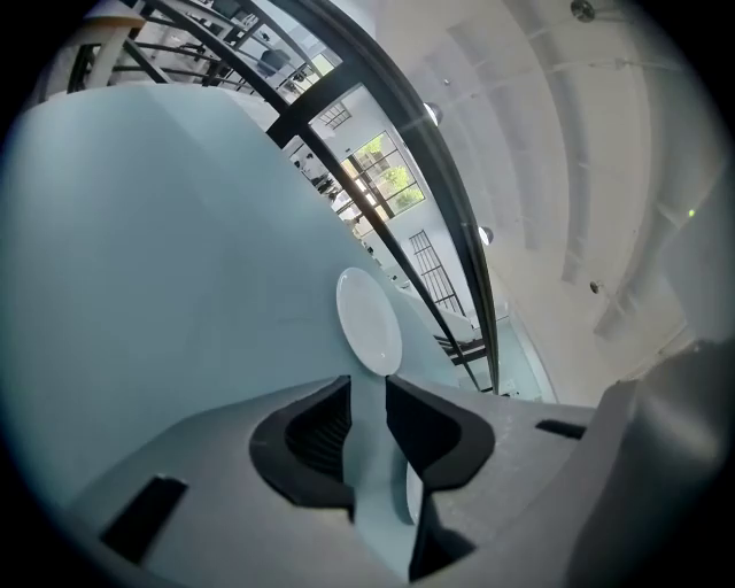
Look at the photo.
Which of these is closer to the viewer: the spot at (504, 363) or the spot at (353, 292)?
the spot at (353, 292)
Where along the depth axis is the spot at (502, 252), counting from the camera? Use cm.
457.6 cm
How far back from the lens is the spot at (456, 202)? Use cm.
38.2 cm
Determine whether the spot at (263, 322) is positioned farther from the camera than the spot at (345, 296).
no
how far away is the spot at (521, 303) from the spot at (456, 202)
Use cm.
491.8 cm
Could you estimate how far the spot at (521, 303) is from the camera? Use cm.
360.7 cm
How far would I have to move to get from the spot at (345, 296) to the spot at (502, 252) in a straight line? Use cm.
617.5 cm
